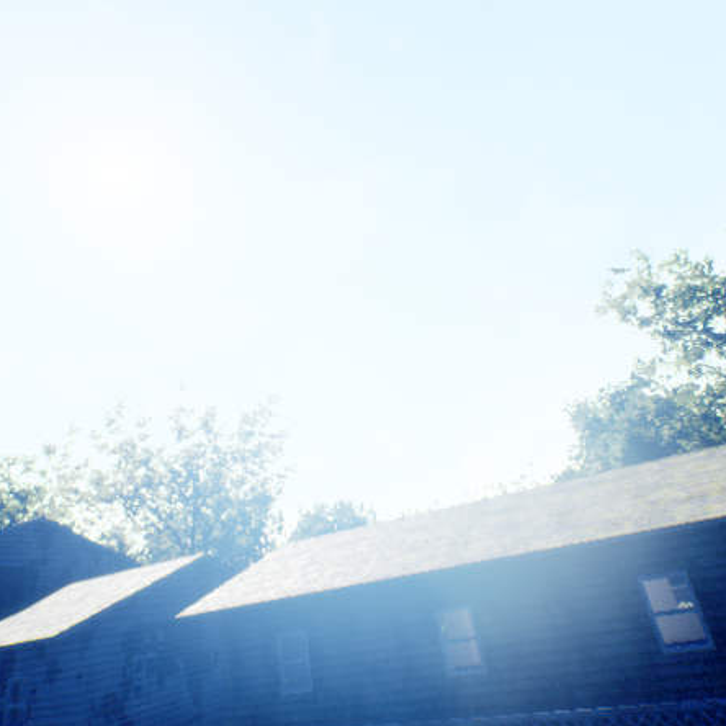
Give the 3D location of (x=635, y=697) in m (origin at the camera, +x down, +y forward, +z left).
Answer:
(7.40, 11.65, -5.99)

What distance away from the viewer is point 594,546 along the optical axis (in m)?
12.9

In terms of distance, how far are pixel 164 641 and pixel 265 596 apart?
6.18 metres

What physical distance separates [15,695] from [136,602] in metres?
19.4

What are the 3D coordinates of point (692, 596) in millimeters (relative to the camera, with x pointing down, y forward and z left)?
(5211, 11798, -7310)

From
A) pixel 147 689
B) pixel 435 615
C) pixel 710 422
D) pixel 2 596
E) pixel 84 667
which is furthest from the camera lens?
pixel 710 422

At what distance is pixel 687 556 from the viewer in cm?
1207

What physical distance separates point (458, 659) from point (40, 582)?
1993 cm

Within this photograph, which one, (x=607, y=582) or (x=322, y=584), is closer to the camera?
(x=607, y=582)

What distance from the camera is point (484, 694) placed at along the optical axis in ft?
42.2

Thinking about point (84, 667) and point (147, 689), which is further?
point (147, 689)

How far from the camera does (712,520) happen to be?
36.4 feet

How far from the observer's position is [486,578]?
13.7m

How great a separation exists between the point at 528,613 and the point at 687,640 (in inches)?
423

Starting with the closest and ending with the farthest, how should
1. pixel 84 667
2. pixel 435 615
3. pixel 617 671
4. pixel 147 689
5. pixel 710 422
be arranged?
pixel 617 671 → pixel 435 615 → pixel 84 667 → pixel 147 689 → pixel 710 422

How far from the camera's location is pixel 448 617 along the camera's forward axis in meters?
23.1

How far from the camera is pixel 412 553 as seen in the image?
587 inches

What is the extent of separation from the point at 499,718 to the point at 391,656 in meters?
2.98

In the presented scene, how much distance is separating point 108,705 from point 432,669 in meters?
10.1

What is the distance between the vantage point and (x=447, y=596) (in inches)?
549

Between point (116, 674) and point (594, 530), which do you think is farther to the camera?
point (116, 674)

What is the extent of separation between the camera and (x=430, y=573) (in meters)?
13.1

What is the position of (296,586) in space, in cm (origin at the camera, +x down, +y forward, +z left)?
(651, 1510, 194)
